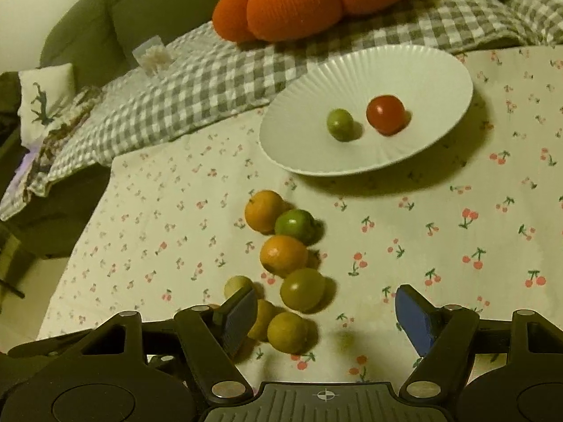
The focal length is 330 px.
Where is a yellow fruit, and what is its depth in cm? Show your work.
Position in the image: (287, 332)
Edges: (267, 327), (307, 337)
Size in pixels = sqrt((307 - 267)**2 + (337 - 327)**2) = 41 px
True size ~ 2.6 cm
Depth = focal length * true size / size in pixels = 330 * 2.6 / 41 = 20.9 cm
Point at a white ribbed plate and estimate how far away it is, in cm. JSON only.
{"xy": [433, 79], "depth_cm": 30.1}
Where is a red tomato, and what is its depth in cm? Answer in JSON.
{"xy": [385, 113], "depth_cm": 28.8}
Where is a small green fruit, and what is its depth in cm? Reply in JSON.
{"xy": [339, 123], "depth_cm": 30.7}
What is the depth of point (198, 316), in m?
0.089
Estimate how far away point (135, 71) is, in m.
0.827
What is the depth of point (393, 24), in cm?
37.4
